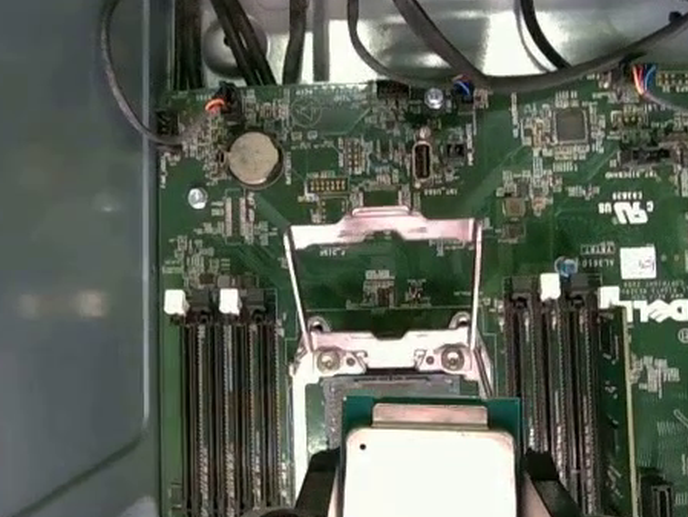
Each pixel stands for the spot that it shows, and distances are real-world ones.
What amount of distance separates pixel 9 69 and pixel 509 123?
0.168 metres

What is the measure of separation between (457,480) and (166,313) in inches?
5.40

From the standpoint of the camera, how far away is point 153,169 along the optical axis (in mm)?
243

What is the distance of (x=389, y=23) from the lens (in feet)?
0.822

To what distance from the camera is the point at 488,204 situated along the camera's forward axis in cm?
23.1

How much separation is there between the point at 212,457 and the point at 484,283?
0.405 feet

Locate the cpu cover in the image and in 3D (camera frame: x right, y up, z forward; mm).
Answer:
(377,347), at (13, -33, 227)

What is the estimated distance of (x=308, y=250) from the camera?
0.779 ft

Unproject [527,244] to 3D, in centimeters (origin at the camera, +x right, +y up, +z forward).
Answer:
(7.0, 0.5, 22.9)

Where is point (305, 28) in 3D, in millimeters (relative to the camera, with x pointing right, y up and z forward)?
(-16, 98, 255)

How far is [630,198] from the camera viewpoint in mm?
225

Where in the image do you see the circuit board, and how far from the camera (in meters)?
(386, 146), 0.235 meters

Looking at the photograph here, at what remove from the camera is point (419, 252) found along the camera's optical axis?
0.764 ft

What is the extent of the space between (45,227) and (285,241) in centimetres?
8.1

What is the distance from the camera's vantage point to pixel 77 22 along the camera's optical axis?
7.55 inches

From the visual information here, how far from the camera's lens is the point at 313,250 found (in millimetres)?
237

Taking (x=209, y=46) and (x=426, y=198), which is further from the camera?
(x=209, y=46)

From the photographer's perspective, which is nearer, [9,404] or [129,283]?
[9,404]

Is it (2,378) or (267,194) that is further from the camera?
(267,194)
